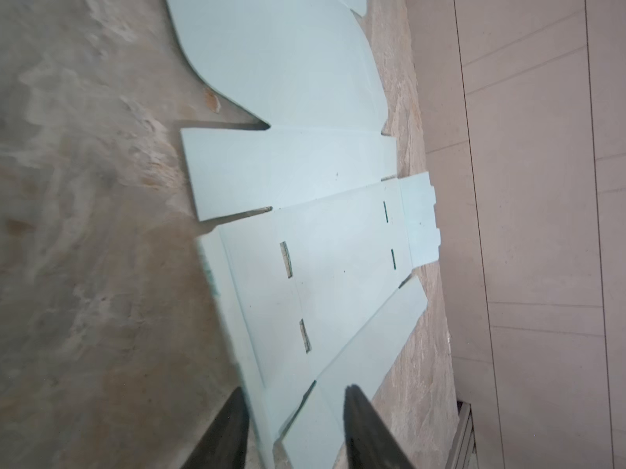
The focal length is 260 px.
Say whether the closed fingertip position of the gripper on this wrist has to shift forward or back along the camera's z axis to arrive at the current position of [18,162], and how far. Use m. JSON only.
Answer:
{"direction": "back", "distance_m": 0.019}

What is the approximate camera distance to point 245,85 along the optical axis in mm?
135

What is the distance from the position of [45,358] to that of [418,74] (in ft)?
1.713

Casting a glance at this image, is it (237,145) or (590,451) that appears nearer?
(237,145)

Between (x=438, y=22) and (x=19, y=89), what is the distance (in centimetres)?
50.7

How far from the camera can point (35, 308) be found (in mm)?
70

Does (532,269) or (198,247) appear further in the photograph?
(532,269)

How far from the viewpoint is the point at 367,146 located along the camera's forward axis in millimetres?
232

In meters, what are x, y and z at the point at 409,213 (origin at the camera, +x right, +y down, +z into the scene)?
(0.106, -0.020, 0.300)

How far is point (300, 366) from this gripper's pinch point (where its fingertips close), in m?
0.062

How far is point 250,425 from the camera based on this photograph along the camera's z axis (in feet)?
0.379

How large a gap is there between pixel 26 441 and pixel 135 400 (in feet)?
0.090

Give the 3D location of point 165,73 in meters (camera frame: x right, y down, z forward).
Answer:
(-0.062, -0.062, 0.109)

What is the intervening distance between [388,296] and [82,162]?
0.785 feet

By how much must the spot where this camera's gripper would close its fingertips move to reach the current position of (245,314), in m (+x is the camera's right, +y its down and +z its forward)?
(-0.027, -0.019, 0.034)

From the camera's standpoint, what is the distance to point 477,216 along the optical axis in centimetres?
42.7

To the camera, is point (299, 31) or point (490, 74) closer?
point (299, 31)

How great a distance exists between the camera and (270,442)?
12.1 cm

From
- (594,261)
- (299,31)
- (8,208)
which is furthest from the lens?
(594,261)

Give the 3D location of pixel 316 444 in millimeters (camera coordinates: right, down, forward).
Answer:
(2, 107, 137)

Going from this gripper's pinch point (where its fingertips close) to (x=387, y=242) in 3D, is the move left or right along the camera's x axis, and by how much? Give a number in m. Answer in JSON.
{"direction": "right", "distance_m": 0.078}

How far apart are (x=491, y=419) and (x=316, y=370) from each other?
47.3 cm

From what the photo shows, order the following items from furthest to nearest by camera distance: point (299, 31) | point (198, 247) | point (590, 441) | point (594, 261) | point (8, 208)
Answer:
point (590, 441)
point (594, 261)
point (299, 31)
point (198, 247)
point (8, 208)

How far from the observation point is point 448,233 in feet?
1.483

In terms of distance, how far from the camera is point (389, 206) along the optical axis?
27.0cm

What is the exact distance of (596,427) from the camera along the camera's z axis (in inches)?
14.91

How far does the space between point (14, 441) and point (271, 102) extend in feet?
0.518
